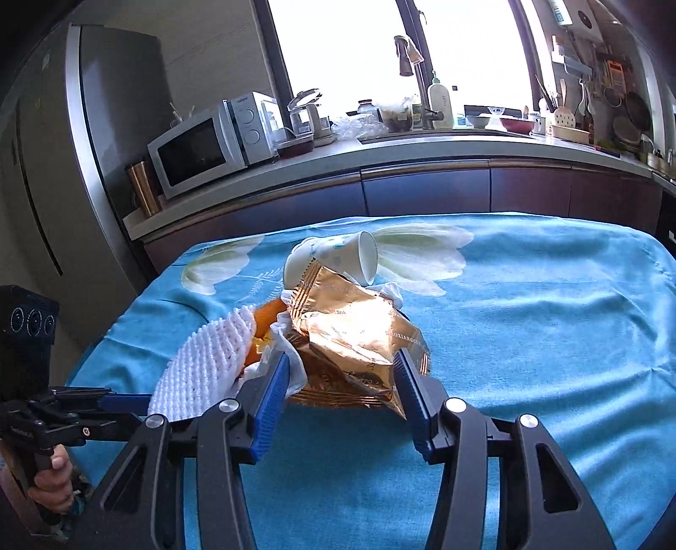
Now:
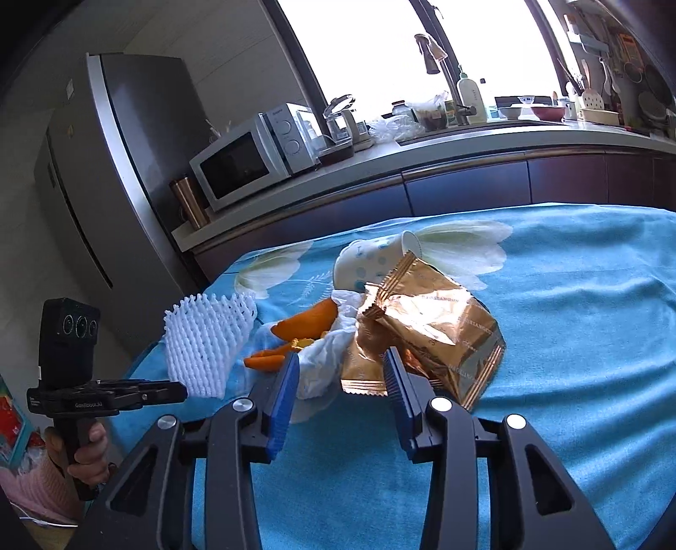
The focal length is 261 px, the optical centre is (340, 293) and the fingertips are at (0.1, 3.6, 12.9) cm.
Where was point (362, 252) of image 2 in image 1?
[315, 251]
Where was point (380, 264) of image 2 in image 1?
[335, 265]
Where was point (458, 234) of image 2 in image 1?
[417, 237]
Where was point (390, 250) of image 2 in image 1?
[345, 250]
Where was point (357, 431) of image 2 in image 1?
[310, 444]
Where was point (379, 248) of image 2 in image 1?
[334, 247]
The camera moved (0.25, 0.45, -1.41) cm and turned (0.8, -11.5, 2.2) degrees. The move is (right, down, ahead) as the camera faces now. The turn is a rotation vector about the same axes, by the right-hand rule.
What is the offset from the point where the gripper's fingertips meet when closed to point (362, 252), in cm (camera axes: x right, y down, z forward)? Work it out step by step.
Match in image 1: (315, 251)
Lens distortion: small
Corrected for the turn = (315, 251) rotated by (-0.8, 11.5, -2.2) degrees = (366, 255)
Parallax in x = 366 - 362 = 4 px, too small to triangulate
Depth by eye: about 25.8 cm
Right of the camera = (x - centre x) * depth / focal length = (362 - 340) * 25.8 / 261 = 2.2 cm
Down from the camera = (y - centre y) * depth / focal length = (252 - 293) * 25.8 / 261 = -4.1 cm
Offset = (right, down, depth) - fingertips = (2.2, -4.1, 25.8) - (0.1, 3.6, 12.9) = (2.1, -7.7, 12.9) cm
Between the fingers? no
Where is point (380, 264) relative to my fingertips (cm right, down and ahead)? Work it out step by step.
Match in image 1: (335, 265)
Lens distortion: small
Corrected for the turn = (335, 265) rotated by (-0.8, 11.5, -2.2) degrees = (387, 267)
Parallax in x = 387 - 380 = 7 px, too small to triangulate
Depth by eye: about 24.2 cm
Right of the camera = (x - centre x) * depth / focal length = (380 - 340) * 24.2 / 261 = 3.7 cm
Down from the camera = (y - centre y) * depth / focal length = (264 - 293) * 24.2 / 261 = -2.7 cm
Offset = (right, down, depth) - fingertips = (3.7, -2.7, 24.2) - (0.1, 3.6, 12.9) = (3.6, -6.3, 11.3) cm
Between the fingers? no
